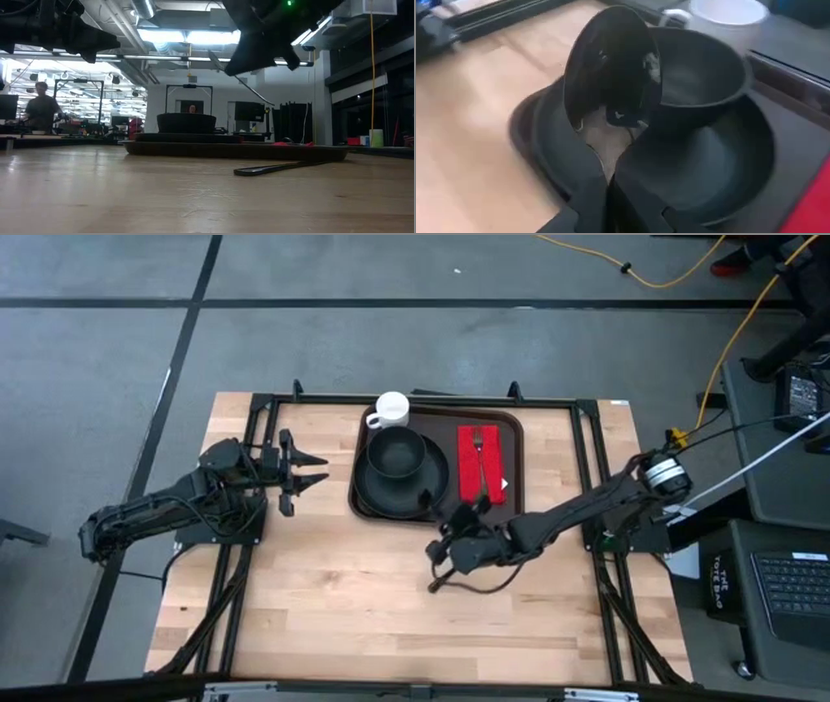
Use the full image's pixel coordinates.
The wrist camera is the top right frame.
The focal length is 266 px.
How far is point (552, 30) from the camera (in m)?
0.490
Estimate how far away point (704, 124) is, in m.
0.250
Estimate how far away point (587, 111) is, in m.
0.110
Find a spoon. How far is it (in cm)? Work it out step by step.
Position in the image: (612, 66)
Edge pixels: (578, 134), (645, 24)
Span in the image = sqrt((645 - 578)^2 + (134 - 24)^2) = 129 px
Physical span ≈ 5.3 cm
Distance from the camera = focal length * physical span / span in the image = 266 * 5.3 / 129 = 10.9 cm
